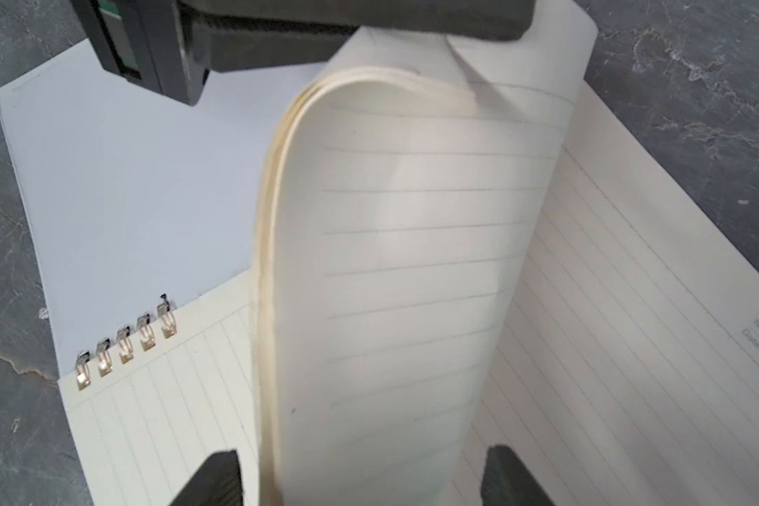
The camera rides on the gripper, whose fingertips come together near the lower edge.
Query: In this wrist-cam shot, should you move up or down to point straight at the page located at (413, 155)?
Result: Up.
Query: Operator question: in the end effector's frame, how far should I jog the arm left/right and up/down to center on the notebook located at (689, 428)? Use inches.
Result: 4.8 inches right and 2.0 inches down.
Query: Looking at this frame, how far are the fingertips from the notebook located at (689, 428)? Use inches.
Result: Approximately 5.7 inches.
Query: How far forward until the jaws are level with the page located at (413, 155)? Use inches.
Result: Approximately 1.2 inches.
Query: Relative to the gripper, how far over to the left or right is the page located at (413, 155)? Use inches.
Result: 0.4 inches right.
